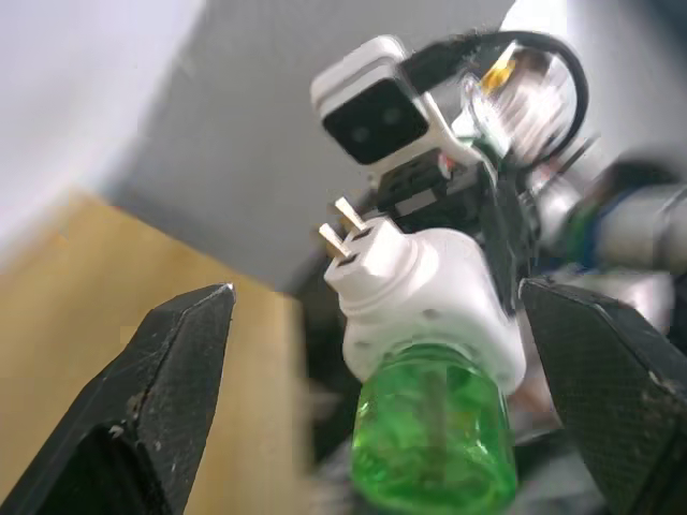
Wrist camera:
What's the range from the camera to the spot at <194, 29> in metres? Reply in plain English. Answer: Depth: 0.540 metres.
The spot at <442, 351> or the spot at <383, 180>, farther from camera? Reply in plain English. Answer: The spot at <383, 180> is further.
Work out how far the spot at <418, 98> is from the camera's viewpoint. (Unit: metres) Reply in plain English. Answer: The depth is 0.187 metres.
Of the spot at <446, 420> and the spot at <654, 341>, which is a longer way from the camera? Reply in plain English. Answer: The spot at <446, 420> is further.
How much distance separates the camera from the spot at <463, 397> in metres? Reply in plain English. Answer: 0.109 metres, roughly.
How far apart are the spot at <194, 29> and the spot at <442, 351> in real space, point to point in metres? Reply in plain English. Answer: Estimated: 0.570 metres.
